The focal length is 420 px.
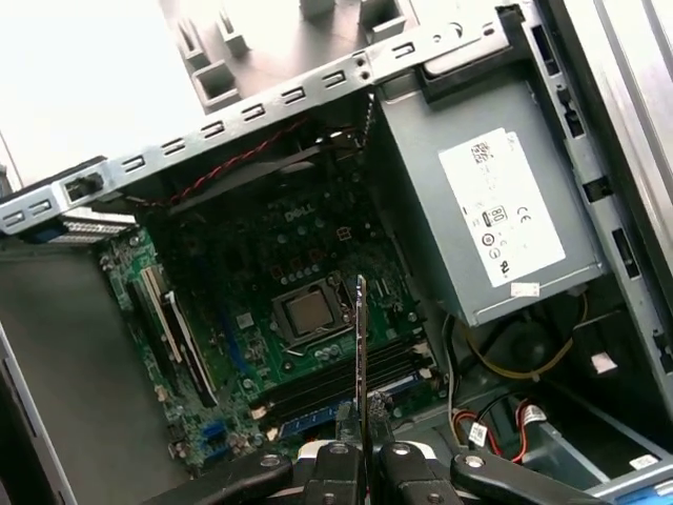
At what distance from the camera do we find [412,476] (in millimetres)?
103

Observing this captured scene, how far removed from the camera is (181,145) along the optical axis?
210 mm

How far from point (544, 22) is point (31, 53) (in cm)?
42.7

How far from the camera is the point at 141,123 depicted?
14.93 inches

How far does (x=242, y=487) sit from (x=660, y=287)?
0.221 meters

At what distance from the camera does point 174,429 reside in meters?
0.366

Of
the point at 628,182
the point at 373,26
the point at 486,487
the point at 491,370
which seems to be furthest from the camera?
the point at 373,26

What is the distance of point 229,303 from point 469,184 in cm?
23.5

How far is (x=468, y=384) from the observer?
378mm

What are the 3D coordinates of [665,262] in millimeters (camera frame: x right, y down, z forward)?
(166, 2, 207)

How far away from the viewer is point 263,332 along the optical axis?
369 millimetres

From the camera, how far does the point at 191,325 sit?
0.301m

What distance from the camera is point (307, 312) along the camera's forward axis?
0.363 m

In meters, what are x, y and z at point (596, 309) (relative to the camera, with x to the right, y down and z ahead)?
(0.172, 0.034, 0.271)

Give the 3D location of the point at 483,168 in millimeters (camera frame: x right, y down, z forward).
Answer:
(79, -48, 222)

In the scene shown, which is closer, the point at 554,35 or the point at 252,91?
the point at 554,35

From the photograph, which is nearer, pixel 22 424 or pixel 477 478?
pixel 477 478

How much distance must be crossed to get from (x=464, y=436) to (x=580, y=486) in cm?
9.6

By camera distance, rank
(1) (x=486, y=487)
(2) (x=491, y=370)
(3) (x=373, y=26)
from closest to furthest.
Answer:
(1) (x=486, y=487) → (2) (x=491, y=370) → (3) (x=373, y=26)

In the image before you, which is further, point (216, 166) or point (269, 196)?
point (269, 196)

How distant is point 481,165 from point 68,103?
37.2 centimetres

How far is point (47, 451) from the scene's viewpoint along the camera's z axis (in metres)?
0.222

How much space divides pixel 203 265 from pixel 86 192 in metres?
0.161
